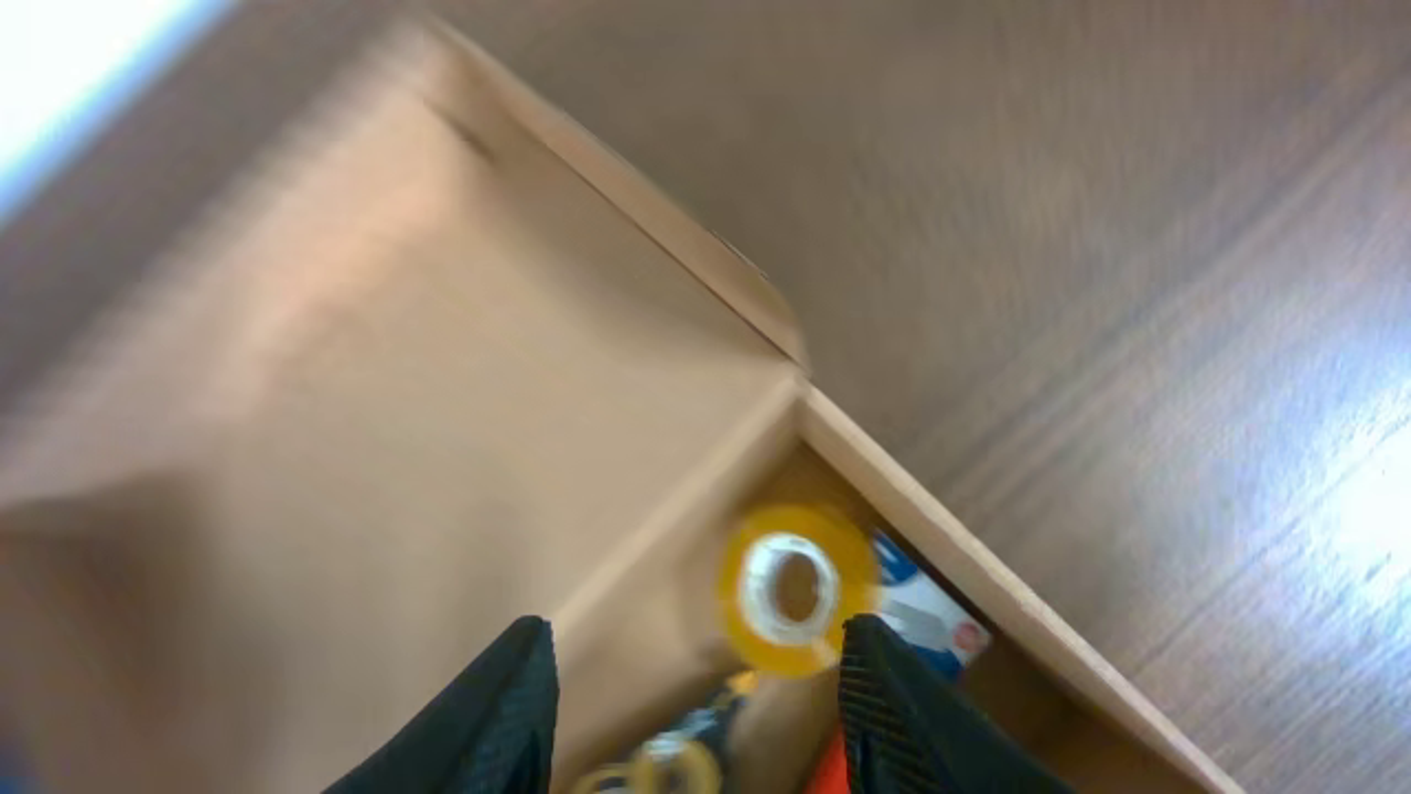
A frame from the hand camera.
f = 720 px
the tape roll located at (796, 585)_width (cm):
5.3
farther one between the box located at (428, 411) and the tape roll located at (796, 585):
tape roll
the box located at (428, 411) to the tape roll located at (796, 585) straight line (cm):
13.4
